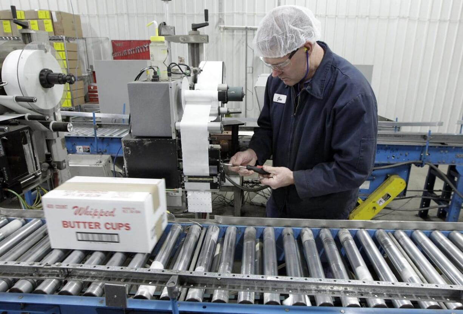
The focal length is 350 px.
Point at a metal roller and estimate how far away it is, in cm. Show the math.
Pixel: (401, 265)
Endpoints: (377, 230), (432, 307)
Size in the image = √((432 − 377)² + (307 − 230)²) = 95 px
Real size ≈ 29.1 cm
Distance from the camera = focal length × real size ÷ size in the image = 350 × 29.1 ÷ 95 = 107.2 cm
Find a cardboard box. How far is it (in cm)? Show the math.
Pixel: (106, 213)
Endpoints: (45, 215), (165, 212)
Size in the image = √((165 − 45)² + (215 − 212)²) = 120 px
Real size ≈ 36.3 cm
Distance from the camera = focal length × real size ÷ size in the image = 350 × 36.3 ÷ 120 = 105.9 cm
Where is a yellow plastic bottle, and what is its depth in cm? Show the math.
Pixel: (159, 53)
Endpoints: (153, 20), (163, 80)
Size in the image = √((163 − 153)² + (80 − 20)²) = 61 px
Real size ≈ 22.1 cm
Distance from the camera = focal length × real size ÷ size in the image = 350 × 22.1 ÷ 61 = 126.8 cm
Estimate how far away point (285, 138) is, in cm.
138.0
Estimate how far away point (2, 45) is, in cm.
148.0
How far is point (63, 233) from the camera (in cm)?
107.1
